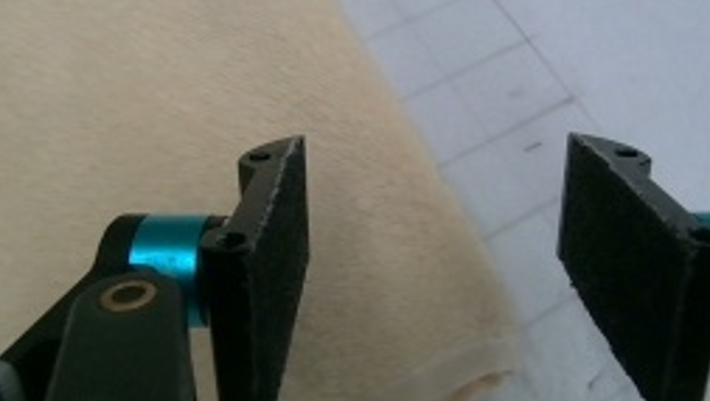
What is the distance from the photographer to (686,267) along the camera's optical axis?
69 mm

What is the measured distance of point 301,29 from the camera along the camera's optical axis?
154mm

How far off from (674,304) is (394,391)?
2.47 inches

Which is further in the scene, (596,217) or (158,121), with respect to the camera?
(158,121)

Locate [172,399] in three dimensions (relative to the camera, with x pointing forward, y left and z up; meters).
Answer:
(0.055, 0.016, -0.018)

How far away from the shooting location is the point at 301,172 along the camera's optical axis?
0.355 ft

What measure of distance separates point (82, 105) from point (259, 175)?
78 millimetres

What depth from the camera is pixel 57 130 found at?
14.3 cm

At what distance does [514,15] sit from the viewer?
6.06 inches

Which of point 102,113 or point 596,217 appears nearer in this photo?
point 596,217

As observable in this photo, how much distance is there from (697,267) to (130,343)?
0.062 meters

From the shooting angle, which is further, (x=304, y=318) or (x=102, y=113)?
(x=102, y=113)

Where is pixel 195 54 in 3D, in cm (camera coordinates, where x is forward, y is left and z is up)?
(15.1, 4.0, 3.6)

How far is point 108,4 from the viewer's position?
157mm

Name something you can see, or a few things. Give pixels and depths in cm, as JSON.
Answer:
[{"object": "towel", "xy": [35, 37], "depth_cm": 15.4}]

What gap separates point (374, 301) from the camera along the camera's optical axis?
0.127m

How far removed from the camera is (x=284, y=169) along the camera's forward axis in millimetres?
93

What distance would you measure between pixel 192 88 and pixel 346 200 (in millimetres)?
50
